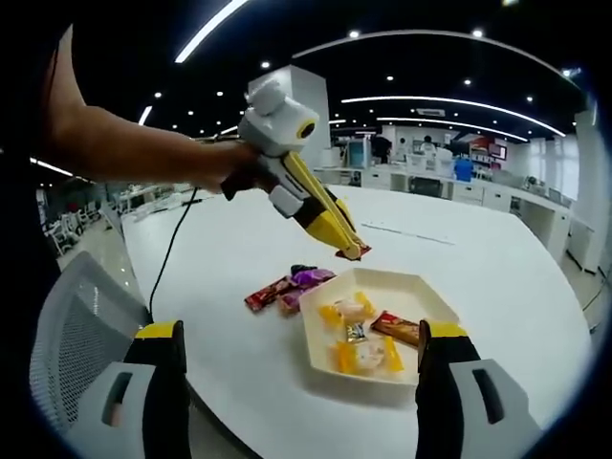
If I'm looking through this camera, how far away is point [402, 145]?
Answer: Its depth is about 523.3 cm.
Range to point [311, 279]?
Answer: Close to 33.3 cm.
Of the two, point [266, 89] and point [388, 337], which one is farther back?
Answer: Point [388, 337], I'd say.
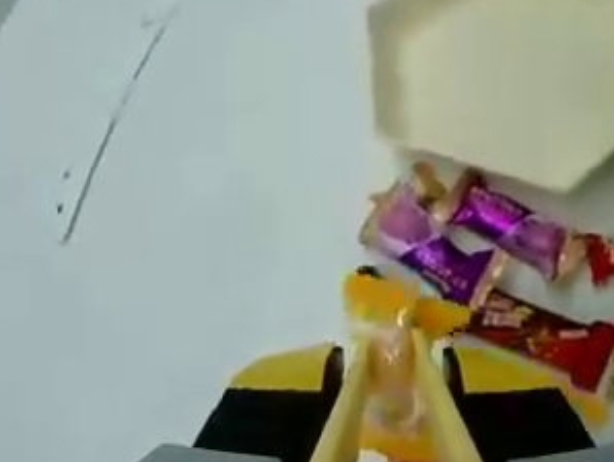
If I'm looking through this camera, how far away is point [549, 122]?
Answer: Its depth is about 24.1 cm.
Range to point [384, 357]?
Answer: Close to 13.7 cm.
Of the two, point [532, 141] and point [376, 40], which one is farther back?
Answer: Point [376, 40], I'd say.
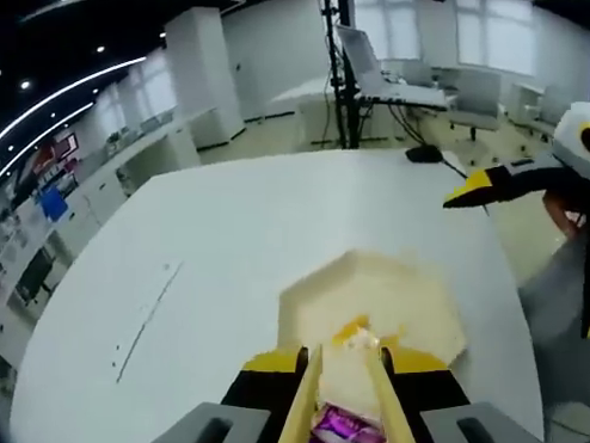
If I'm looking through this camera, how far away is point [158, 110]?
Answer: Its depth is about 420.0 cm.
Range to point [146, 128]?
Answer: Close to 370.4 cm.
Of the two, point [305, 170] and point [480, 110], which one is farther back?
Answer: Point [480, 110], I'd say.
